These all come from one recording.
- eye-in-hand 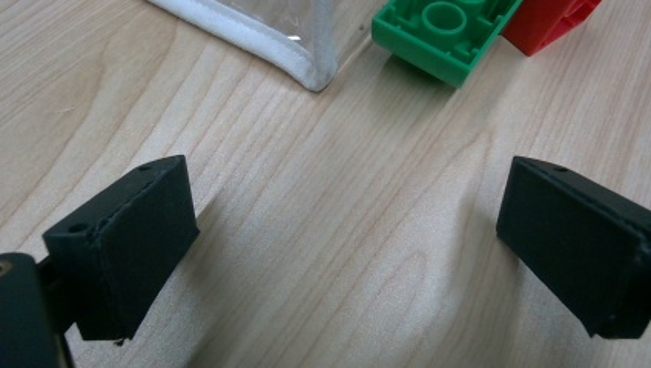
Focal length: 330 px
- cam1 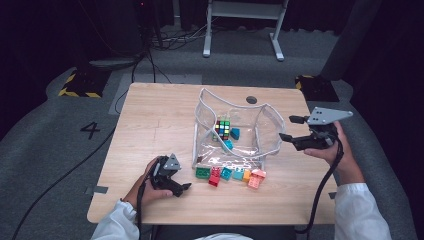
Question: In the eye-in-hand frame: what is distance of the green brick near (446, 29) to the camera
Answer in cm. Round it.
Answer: approximately 10 cm

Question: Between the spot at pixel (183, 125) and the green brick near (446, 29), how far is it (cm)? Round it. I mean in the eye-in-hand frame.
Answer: approximately 9 cm

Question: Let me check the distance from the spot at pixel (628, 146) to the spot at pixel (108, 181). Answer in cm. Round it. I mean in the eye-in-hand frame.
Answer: approximately 17 cm

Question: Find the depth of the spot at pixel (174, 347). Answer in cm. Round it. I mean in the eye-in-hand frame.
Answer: approximately 8 cm

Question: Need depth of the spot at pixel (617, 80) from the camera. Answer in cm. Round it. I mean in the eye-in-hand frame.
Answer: approximately 12 cm

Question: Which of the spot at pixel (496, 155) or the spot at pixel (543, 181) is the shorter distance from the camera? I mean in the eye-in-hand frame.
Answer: the spot at pixel (543, 181)

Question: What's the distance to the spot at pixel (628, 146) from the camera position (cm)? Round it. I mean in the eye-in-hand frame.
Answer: approximately 11 cm

